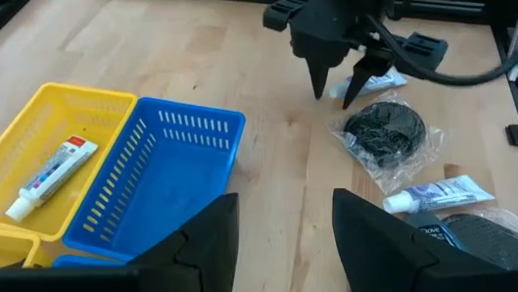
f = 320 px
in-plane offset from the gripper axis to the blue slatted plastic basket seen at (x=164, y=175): Left 10.5 cm; down 8.8 cm.
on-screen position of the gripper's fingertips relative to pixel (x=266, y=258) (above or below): Above.
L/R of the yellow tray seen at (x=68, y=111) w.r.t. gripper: Left.
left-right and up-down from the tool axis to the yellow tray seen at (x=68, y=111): Left 21.9 cm; down 3.0 cm.
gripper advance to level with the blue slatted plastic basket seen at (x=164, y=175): 20.1 cm.
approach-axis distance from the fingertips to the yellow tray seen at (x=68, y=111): 24.6 cm.
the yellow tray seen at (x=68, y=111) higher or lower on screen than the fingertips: Higher.
